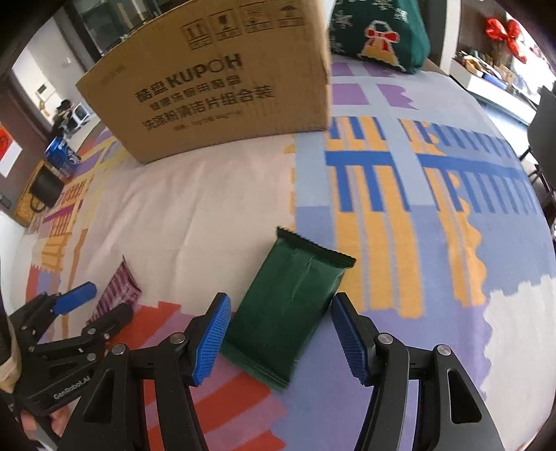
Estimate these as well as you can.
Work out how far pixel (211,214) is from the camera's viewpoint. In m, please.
0.165 m.
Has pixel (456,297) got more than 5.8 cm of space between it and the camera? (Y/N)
Y.
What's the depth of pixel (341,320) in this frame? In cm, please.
9.7 cm.
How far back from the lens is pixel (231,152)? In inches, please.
7.5 in.
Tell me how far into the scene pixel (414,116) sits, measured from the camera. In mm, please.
175 mm.
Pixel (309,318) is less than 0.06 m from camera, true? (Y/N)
N.
